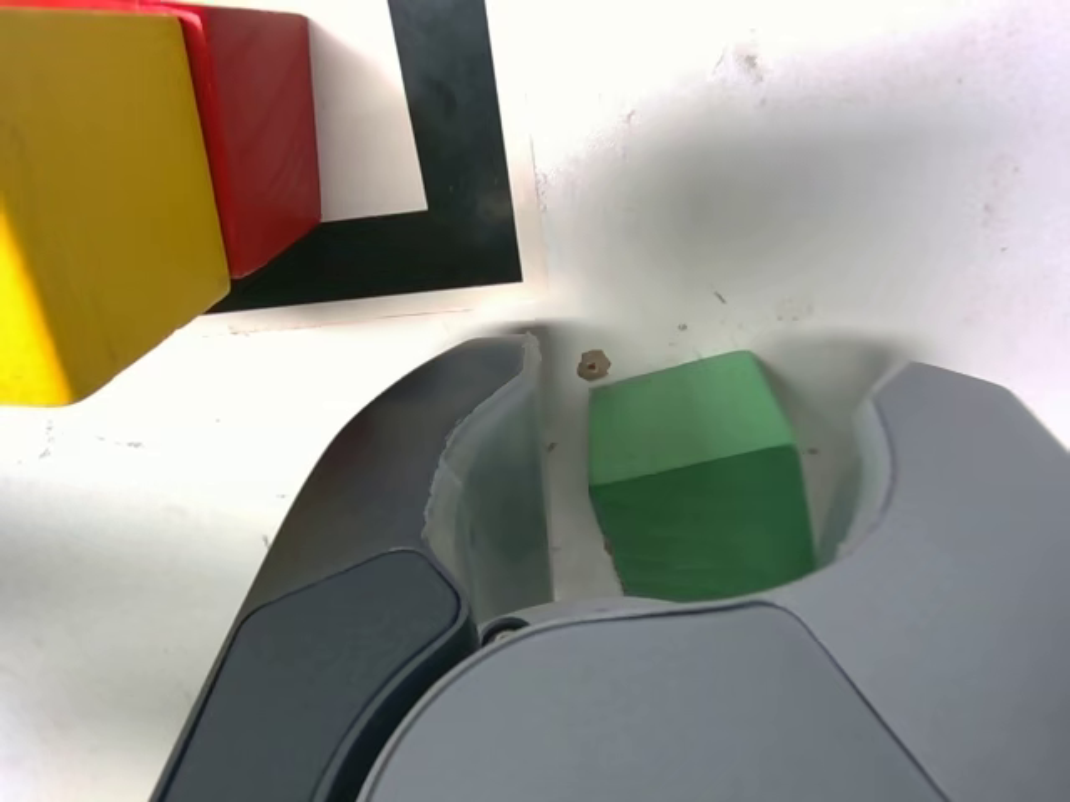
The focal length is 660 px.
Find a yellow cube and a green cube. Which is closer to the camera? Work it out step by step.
Yellow cube: at (112, 259), depth ≈ 8.0 cm
Green cube: at (696, 472), depth ≈ 12.2 cm
Compare the depths: 8.0 < 12.2
Answer: yellow cube
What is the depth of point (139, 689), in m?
0.231
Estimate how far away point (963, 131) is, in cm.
12.5
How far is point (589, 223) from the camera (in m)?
0.139
